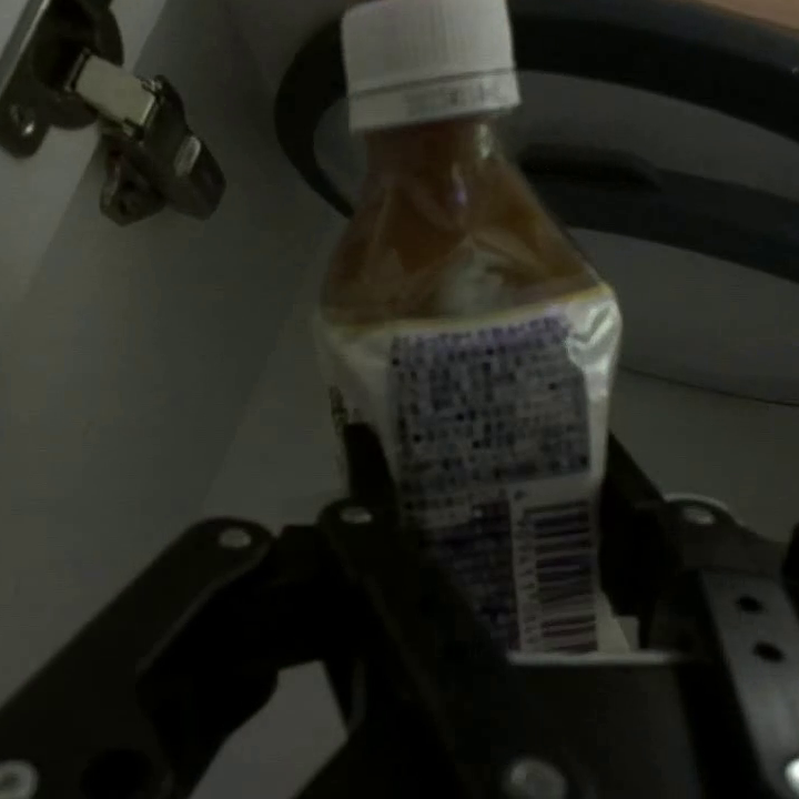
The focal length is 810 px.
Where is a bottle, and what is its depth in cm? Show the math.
Pixel: (466, 325)
Edge pixels: (315, 318), (619, 329)
Apparent size = √((619 - 315)² + (329 - 318)²) = 304 px
True size ≈ 5.4 cm
Depth = focal length × true size / apparent size = 810 × 5.4 / 304 = 14.4 cm
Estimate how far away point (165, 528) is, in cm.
45.2
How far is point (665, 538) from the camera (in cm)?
12.4
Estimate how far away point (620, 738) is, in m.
0.085
